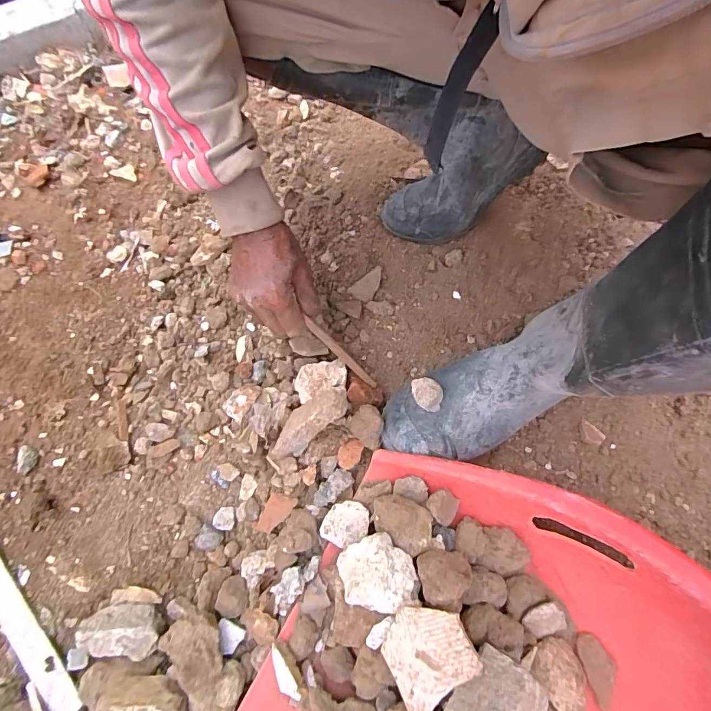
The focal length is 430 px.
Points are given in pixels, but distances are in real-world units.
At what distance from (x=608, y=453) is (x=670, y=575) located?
0.620 ft

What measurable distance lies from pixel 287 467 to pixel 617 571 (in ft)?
1.075

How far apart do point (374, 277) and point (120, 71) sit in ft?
2.338

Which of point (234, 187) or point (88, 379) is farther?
point (88, 379)

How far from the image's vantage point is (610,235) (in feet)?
2.027

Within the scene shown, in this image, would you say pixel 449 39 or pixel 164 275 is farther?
pixel 164 275

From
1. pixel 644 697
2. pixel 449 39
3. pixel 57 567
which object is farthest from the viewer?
pixel 57 567

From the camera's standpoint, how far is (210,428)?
1.664 feet

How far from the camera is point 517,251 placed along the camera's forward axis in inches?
24.21

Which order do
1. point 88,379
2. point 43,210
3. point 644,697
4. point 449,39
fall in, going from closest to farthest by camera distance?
1. point 449,39
2. point 644,697
3. point 88,379
4. point 43,210

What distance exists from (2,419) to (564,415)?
70.5 cm

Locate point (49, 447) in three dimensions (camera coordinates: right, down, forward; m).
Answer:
(-0.380, 0.114, 0.529)

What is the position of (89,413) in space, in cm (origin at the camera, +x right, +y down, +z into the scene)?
(-34.1, 7.4, 54.5)

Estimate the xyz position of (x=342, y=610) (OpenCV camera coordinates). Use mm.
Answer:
(-12, 231, 386)

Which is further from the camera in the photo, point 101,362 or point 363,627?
point 101,362

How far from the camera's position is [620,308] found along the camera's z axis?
10.33 inches

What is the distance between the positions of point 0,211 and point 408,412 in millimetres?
737

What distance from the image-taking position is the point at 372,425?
1.470ft

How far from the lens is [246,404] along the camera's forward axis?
49.3cm

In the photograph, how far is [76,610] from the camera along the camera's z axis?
0.449m

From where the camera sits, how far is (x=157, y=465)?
1.660ft

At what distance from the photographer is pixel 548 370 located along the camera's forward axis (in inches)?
14.24

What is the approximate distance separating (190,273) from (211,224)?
3.86 inches
